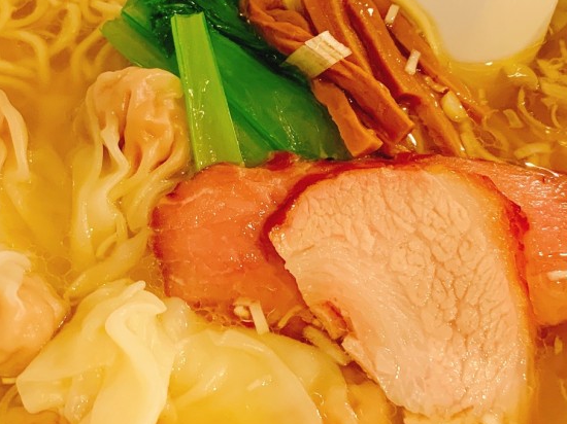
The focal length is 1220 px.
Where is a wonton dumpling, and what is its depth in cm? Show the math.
Position in the image: (124, 168)
Opposite edges: (96, 285), (146, 70)
Apparent size = √((146 − 96)² + (285 − 70)²) = 221 px
Physical size ≈ 4.0 cm
Distance = focal length × physical size ÷ apparent size = 1220 × 4.0 ÷ 221 = 22.1 cm
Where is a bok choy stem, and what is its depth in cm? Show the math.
Position in the image: (204, 94)
Opposite edges: (185, 15), (219, 159)
Apparent size = √((219 − 185)² + (159 − 15)²) = 148 px
Physical size ≈ 2.8 cm
Distance = focal length × physical size ÷ apparent size = 1220 × 2.8 ÷ 148 = 23.1 cm
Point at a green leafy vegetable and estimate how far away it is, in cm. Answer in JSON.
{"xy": [234, 62], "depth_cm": 23.5}
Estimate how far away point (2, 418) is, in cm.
21.0
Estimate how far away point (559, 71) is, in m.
0.24
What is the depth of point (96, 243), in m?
0.22
